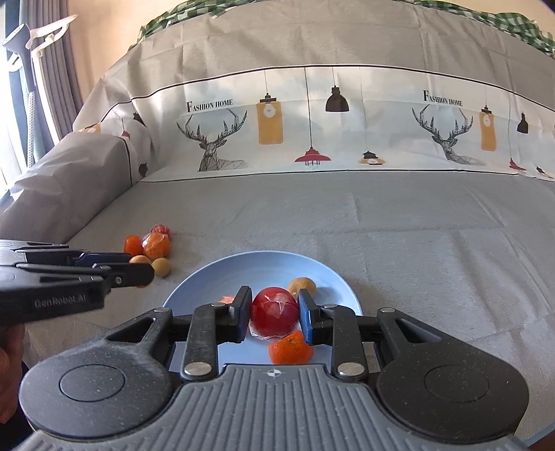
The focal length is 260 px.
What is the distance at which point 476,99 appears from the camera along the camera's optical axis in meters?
0.470

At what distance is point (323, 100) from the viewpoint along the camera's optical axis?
0.557 metres

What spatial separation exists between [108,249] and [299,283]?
334 millimetres

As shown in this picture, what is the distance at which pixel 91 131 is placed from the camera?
536 mm

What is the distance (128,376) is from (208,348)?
0.083ft

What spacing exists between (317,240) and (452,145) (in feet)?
1.659

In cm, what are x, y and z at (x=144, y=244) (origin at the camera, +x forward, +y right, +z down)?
(34.0, -18.7, 1.6)

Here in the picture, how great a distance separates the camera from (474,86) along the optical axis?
1.501 ft

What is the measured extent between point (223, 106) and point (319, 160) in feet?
0.928

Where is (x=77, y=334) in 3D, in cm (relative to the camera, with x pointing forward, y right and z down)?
(24.2, -25.3, 13.0)

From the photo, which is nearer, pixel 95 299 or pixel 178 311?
pixel 95 299

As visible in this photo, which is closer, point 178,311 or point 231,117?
point 178,311

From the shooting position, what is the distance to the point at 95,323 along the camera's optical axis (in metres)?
0.256

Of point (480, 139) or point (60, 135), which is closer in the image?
point (480, 139)

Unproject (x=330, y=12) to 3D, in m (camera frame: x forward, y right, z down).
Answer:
(0.463, 0.139, -0.551)

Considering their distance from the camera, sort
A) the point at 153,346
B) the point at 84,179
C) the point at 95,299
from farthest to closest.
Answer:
the point at 84,179, the point at 95,299, the point at 153,346

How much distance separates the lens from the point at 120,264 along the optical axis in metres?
0.168

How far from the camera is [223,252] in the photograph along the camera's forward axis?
0.357 m

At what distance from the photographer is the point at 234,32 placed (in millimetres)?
511

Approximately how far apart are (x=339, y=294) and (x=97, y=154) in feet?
1.756

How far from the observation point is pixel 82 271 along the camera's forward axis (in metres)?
0.131

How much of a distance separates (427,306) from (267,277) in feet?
0.604

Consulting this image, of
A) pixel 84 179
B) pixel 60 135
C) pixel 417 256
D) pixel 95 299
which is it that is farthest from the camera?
pixel 60 135
